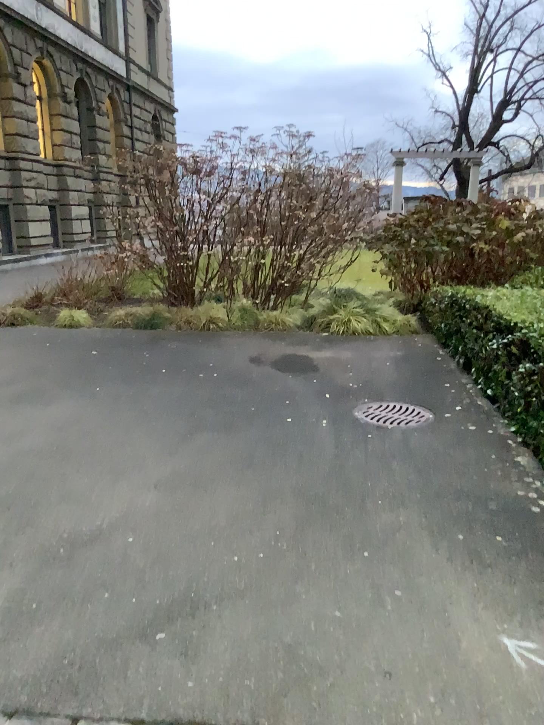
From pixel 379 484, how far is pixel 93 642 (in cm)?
189

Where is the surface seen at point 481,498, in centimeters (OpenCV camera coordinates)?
(117, 80, 335)

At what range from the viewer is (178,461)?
12.6ft

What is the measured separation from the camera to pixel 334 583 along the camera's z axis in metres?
2.57

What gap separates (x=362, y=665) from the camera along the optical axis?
2.10 meters

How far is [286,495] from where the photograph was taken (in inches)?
134

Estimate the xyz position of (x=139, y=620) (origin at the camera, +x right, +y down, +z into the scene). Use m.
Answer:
(-0.51, 1.02, 2.32)

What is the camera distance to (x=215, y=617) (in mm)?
2344

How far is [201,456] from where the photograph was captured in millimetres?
3930

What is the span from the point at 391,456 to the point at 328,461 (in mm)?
431

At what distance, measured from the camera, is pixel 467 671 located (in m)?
2.07

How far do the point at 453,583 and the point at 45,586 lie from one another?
1.72 m

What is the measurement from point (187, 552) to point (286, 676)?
35.4 inches

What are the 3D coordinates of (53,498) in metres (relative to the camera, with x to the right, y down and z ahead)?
(-1.19, 0.79, 3.30)

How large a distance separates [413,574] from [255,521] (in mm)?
859

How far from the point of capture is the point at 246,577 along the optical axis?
2613 millimetres

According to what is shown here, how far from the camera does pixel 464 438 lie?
425 centimetres
